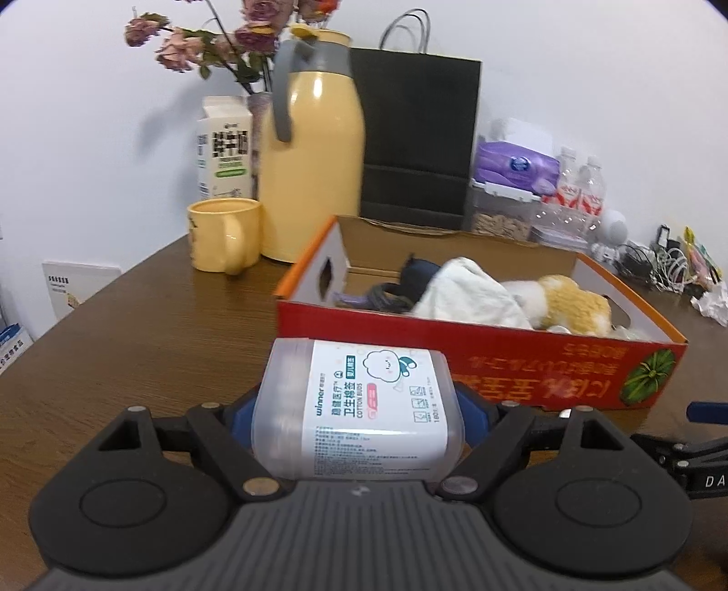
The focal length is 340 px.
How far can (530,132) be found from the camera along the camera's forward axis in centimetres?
49.4

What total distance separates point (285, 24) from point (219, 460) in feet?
1.735

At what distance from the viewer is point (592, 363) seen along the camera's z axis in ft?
0.632

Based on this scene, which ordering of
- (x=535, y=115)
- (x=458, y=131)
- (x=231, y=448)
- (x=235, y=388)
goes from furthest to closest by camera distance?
(x=535, y=115)
(x=458, y=131)
(x=235, y=388)
(x=231, y=448)

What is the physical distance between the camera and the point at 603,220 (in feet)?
1.848

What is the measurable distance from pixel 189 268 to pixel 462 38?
0.624m

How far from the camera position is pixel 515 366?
196mm

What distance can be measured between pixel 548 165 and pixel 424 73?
24.1cm

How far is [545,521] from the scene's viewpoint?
4.4 cm

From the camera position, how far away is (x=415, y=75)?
17.34 inches

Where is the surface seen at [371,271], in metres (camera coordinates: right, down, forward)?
(0.012, -0.040, 0.416)

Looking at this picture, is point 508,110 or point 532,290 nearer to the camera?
point 532,290

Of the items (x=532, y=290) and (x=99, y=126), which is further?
(x=99, y=126)

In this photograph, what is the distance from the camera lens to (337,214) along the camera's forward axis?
42.3 centimetres

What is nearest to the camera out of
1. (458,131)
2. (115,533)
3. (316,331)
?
(115,533)

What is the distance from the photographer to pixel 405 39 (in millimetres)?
492

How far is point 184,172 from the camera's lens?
63.3 centimetres

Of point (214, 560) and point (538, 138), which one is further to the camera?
point (538, 138)

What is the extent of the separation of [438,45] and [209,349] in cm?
63.4

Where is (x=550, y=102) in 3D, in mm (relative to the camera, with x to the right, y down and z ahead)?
(377, -401, 513)

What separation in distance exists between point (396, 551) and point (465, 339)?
6.19 inches

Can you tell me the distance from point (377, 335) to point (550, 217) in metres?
0.556

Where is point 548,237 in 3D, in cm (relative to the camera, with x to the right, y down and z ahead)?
(32.0, -11.5, 51.3)
